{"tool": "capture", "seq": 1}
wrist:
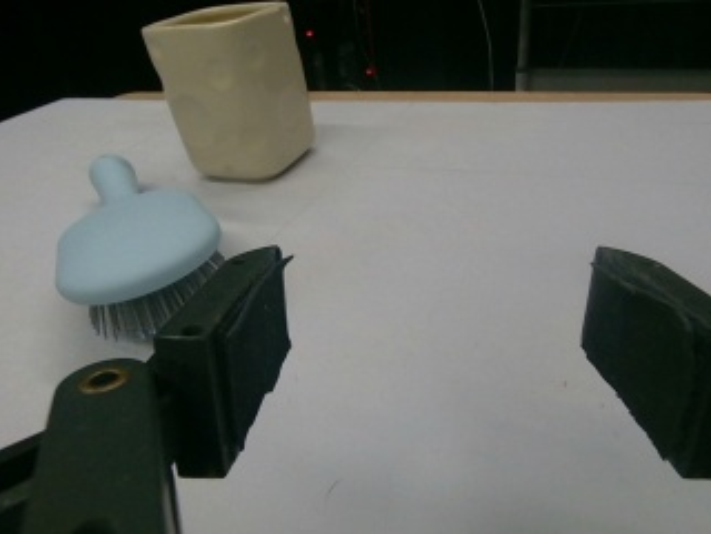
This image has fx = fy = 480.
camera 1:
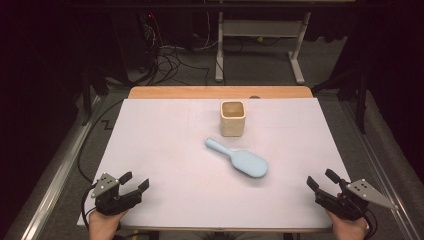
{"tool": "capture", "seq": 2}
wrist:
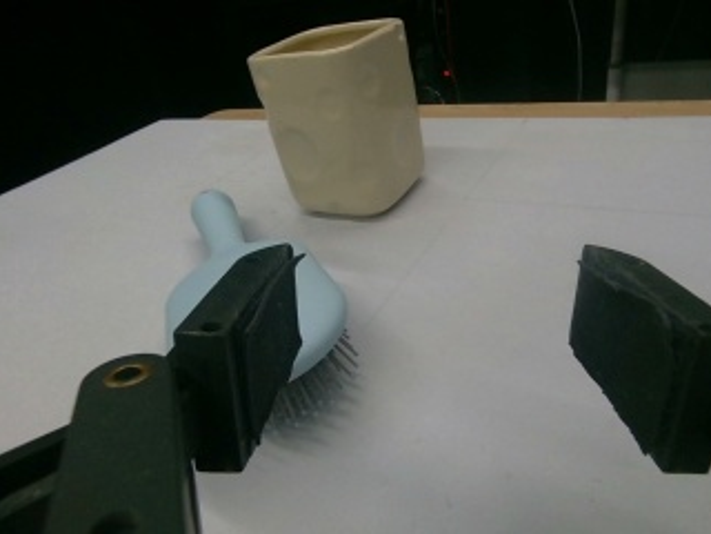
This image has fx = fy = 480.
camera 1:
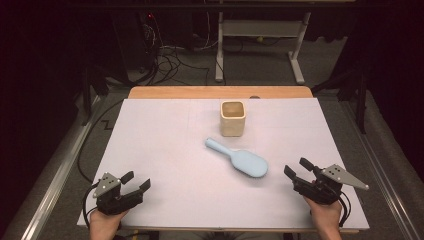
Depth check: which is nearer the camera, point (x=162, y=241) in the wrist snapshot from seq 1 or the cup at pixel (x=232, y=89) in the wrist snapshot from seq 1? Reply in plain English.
That's point (x=162, y=241) in the wrist snapshot from seq 1.

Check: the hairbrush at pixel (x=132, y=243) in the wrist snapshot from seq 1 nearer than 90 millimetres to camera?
Nope.

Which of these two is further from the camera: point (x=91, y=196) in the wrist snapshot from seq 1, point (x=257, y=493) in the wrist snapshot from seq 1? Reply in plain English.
That's point (x=91, y=196) in the wrist snapshot from seq 1.

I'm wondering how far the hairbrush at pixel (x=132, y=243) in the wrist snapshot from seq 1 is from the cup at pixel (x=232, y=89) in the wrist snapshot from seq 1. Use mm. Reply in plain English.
Around 141 millimetres, point to point.

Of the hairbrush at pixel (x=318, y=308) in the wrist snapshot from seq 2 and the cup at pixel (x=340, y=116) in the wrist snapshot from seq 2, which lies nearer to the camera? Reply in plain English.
Going with the hairbrush.

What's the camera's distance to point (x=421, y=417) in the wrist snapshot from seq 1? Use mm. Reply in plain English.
170 millimetres, roughly.

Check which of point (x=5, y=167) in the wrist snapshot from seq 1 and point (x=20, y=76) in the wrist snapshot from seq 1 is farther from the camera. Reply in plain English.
point (x=20, y=76) in the wrist snapshot from seq 1

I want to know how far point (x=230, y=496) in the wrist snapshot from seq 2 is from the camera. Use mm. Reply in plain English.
It's 175 millimetres away.

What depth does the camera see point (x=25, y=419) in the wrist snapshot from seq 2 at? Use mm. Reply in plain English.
Around 236 millimetres.

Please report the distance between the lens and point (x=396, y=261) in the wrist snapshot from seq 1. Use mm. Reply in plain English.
Point (x=396, y=261) in the wrist snapshot from seq 1 sits about 251 millimetres away.

